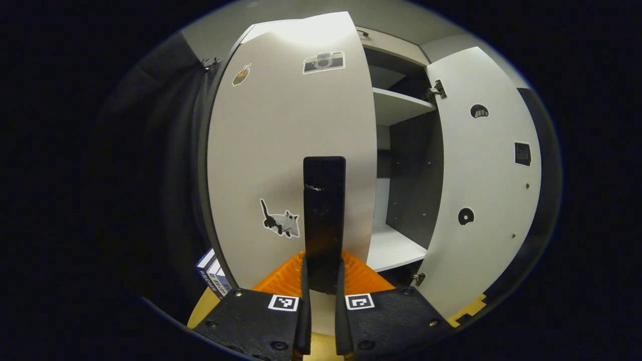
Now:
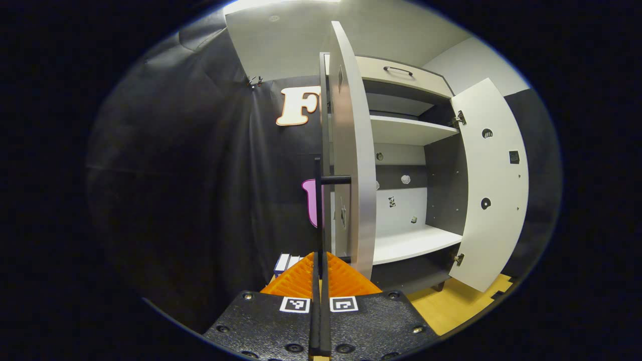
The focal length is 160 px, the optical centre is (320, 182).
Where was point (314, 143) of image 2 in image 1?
hidden
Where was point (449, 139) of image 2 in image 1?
[421, 118]
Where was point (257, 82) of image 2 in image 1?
[211, 63]
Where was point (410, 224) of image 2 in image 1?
hidden
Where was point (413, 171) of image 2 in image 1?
hidden
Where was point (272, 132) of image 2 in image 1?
hidden
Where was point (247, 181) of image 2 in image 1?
[187, 171]
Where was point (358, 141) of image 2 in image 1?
moved
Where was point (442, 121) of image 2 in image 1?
[414, 94]
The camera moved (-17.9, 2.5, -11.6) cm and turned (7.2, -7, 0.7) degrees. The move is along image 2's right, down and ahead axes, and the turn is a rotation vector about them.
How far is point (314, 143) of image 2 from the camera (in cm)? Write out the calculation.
Match in image 1: hidden, so can't triangulate
Estimated depth ≈ 80.5 cm
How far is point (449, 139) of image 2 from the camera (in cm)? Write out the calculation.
Match in image 1: (421, 118)
Lens distortion: too large to triangulate
Estimated depth ≈ 45.8 cm
